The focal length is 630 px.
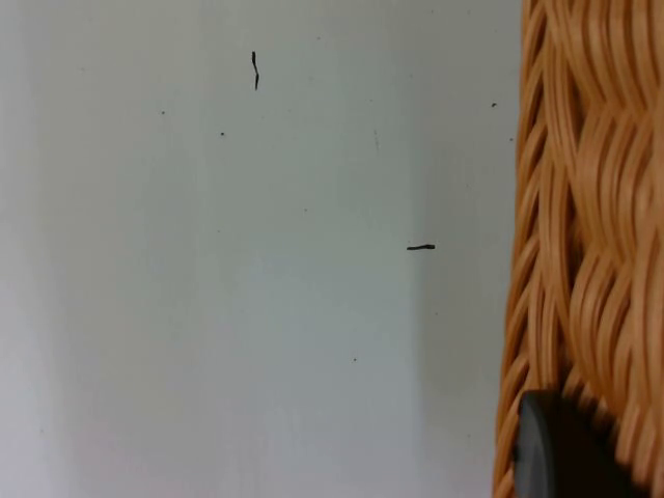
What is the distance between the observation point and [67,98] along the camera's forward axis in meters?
0.210

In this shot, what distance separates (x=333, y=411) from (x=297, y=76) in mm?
138

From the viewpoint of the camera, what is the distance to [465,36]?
27.4cm

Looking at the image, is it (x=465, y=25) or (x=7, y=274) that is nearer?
(x=7, y=274)

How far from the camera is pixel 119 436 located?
0.760 feet

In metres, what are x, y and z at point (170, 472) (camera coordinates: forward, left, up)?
(0.242, 0.062, -0.080)

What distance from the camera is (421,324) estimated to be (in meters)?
0.284

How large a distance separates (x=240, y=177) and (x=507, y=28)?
140 millimetres

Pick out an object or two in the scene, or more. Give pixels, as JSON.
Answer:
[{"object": "weave", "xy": [591, 208]}]

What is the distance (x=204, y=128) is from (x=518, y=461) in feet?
0.531

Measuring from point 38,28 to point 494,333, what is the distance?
0.225m

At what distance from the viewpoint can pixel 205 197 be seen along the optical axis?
0.234 m

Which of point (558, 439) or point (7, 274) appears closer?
point (558, 439)

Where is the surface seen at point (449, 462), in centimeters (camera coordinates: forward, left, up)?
(30.0, -5.4, -9.5)

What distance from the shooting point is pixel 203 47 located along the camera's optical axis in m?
0.227

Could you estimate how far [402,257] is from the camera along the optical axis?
0.274 m

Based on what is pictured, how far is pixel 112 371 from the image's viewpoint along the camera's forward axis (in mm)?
228
